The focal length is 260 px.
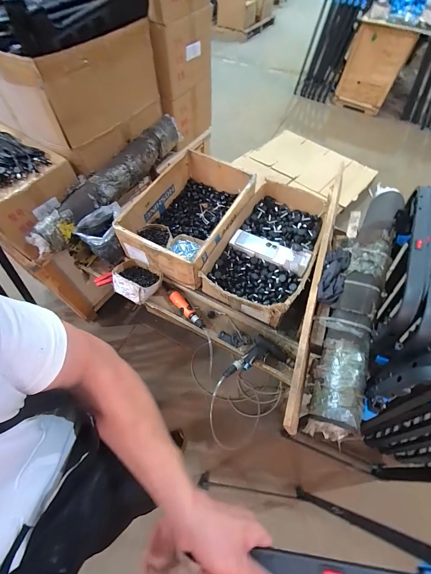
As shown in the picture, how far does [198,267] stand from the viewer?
866 millimetres

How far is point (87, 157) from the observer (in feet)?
3.347

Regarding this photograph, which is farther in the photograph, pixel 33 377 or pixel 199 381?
pixel 199 381

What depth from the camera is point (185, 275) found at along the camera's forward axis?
0.924 m

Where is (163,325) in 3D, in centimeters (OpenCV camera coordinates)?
(-32.7, 24.2, 161.4)

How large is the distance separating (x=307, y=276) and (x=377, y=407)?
414 mm

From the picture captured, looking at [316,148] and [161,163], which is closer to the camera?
[161,163]

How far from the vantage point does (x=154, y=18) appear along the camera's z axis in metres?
0.992

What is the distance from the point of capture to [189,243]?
1018mm

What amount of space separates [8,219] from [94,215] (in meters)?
0.288

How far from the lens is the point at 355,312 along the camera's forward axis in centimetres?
73.9

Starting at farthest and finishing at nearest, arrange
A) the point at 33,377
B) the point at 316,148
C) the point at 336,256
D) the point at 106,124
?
the point at 316,148, the point at 106,124, the point at 336,256, the point at 33,377

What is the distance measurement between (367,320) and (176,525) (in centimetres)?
66.5

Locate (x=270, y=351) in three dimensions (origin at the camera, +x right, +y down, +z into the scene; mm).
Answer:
(185, 218, 858)

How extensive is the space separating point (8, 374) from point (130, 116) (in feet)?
3.960

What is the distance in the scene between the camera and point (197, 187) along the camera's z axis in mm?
1222

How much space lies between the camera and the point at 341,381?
0.651m

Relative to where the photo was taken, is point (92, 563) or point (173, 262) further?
point (92, 563)

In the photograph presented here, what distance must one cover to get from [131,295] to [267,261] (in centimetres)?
52.8

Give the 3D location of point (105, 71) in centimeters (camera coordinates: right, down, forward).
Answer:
(-39.3, -76.9, 91.1)

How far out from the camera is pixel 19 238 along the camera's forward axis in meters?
0.981

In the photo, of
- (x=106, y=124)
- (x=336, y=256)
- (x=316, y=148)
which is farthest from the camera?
(x=316, y=148)

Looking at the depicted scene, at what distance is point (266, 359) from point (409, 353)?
1.380ft
